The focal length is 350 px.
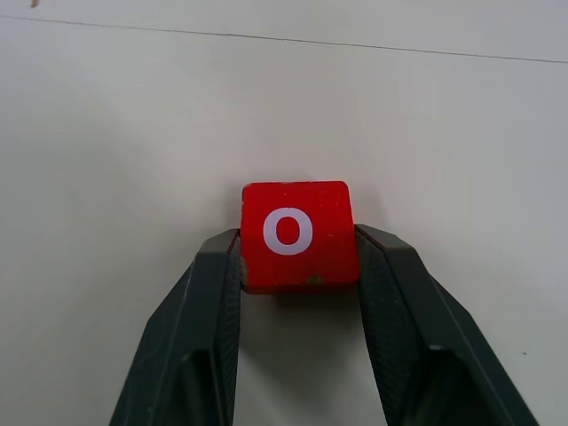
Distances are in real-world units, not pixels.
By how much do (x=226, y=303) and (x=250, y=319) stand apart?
1.41 inches

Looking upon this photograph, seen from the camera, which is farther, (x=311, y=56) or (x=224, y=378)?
(x=311, y=56)

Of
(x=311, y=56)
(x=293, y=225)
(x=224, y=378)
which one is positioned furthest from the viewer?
(x=311, y=56)

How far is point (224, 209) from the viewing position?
115 mm

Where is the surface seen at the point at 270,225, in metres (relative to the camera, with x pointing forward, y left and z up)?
(0.096, 0.002, -0.004)

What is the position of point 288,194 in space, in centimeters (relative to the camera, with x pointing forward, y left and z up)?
(10.0, -0.3, 0.5)

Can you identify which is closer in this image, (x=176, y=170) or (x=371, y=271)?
(x=371, y=271)

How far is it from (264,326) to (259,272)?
0.064ft

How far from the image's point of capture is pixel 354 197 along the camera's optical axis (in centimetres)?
11.9

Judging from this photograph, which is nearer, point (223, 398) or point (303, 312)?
point (223, 398)

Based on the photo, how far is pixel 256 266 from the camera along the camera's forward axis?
0.299ft

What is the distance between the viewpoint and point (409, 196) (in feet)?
0.386

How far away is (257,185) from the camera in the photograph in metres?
0.102

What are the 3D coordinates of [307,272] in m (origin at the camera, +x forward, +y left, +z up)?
(0.090, -0.007, -0.015)

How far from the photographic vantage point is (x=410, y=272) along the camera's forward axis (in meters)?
0.069

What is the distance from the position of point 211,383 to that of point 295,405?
3.5cm

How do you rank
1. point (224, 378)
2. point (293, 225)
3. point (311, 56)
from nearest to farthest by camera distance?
point (224, 378) → point (293, 225) → point (311, 56)

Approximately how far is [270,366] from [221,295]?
1.49 inches

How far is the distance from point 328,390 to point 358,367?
0.010m

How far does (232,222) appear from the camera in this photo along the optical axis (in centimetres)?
11.4

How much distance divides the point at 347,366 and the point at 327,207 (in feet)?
0.141

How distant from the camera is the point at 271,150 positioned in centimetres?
12.5

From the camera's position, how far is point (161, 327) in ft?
0.207
